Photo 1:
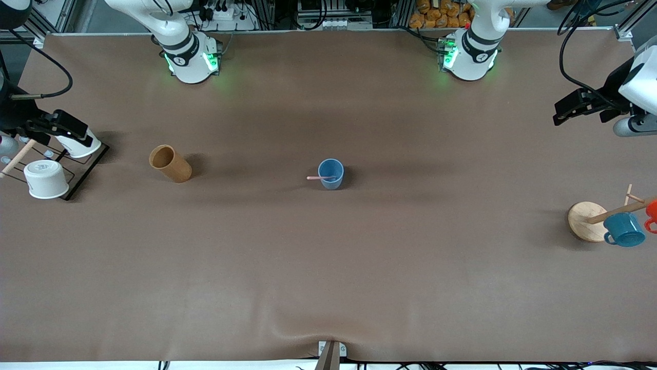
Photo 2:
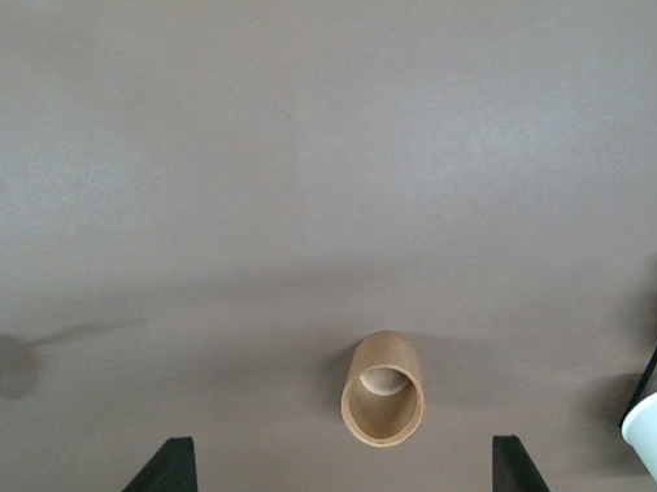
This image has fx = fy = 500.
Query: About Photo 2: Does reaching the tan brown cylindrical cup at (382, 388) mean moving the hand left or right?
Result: Right!
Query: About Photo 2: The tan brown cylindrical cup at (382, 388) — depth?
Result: About 23.1 in.
